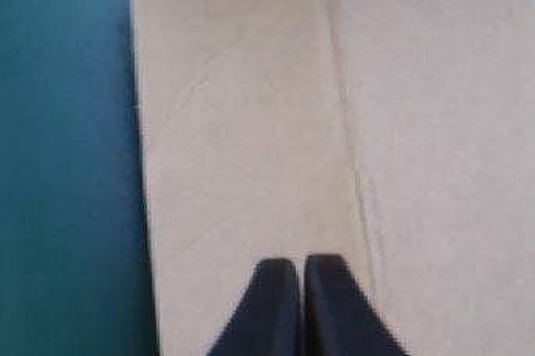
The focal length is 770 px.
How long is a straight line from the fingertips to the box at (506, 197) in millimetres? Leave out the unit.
258
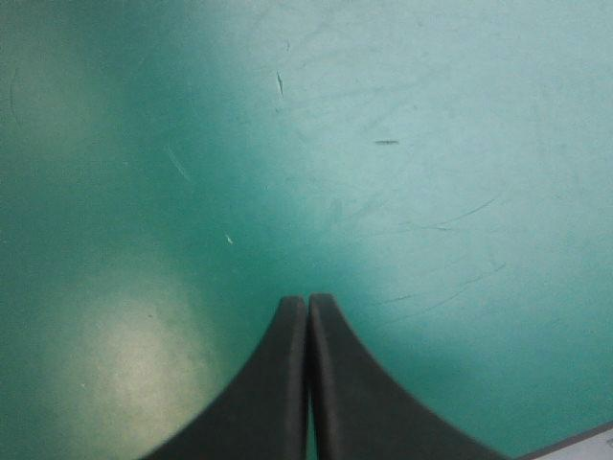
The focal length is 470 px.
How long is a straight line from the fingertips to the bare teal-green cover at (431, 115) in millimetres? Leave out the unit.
109
